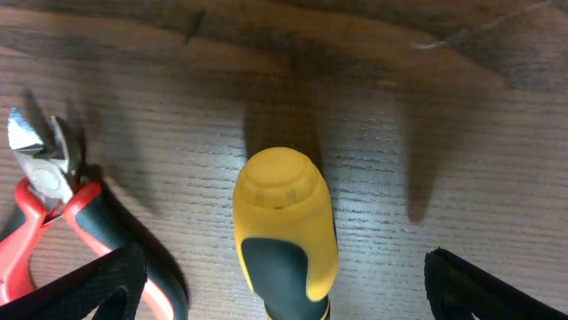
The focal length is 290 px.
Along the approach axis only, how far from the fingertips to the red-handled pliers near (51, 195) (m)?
0.007 m.

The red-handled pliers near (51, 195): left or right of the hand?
Left.

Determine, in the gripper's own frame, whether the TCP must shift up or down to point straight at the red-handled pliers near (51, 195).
Up.

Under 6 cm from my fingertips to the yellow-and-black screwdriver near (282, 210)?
Yes.

